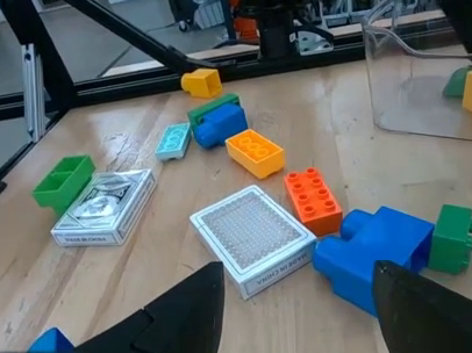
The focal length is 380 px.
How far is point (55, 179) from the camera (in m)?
0.37
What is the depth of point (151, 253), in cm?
31.6
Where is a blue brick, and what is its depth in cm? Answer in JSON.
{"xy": [376, 251], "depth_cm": 23.3}
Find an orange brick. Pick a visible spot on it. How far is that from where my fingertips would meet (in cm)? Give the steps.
Where the fingertips would meet: at (297, 274), depth ≈ 10.9 cm
Orange brick: at (312, 199), depth ≈ 30.1 cm
Forward = object depth − fingertip depth = 30.1 − 10.9 = 19.2 cm
Right of the fingertips ≈ 3.0 cm
Down from the fingertips ≈ -2.8 cm
Straight-line distance = √(forward² + right² + down²) = √(19.2² + 3.0² + (-2.8)²) = 19.6 cm
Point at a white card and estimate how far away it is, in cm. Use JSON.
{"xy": [250, 236], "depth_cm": 28.4}
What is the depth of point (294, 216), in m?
0.31
